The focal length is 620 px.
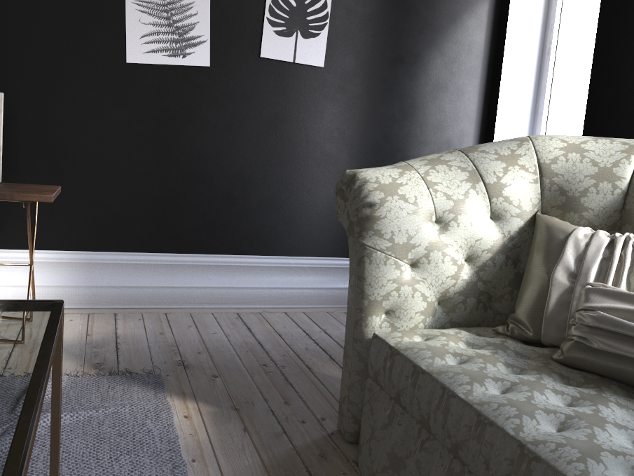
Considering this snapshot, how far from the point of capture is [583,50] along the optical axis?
3913 mm

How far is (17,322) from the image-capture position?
1.36 metres

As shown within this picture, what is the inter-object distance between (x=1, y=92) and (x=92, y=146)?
0.53 metres

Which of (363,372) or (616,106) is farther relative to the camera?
(616,106)

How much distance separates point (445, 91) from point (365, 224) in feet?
7.65

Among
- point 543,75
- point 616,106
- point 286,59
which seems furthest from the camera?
point 543,75

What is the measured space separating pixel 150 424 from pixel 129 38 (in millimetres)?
2233

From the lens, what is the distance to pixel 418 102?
161 inches

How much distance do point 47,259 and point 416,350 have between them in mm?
2454

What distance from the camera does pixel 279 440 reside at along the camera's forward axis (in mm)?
2136

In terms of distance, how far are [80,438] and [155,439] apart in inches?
9.4

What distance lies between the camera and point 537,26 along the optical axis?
4179 millimetres

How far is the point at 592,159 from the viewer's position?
86.9 inches

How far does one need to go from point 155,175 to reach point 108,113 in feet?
1.39

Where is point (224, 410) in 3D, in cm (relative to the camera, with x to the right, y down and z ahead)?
(-35, 65, 235)

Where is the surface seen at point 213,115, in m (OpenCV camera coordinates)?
(-0.61, -0.72, 3.67)

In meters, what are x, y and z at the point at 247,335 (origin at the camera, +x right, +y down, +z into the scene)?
(-0.37, 0.52, 3.31)

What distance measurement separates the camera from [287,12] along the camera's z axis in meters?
3.71

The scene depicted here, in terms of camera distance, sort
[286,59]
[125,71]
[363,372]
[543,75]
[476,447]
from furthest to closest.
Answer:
[543,75]
[286,59]
[125,71]
[363,372]
[476,447]

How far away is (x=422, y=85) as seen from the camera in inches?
160

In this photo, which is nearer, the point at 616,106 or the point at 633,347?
the point at 633,347

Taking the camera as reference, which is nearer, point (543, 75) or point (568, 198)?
point (568, 198)

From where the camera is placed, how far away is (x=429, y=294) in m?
2.13
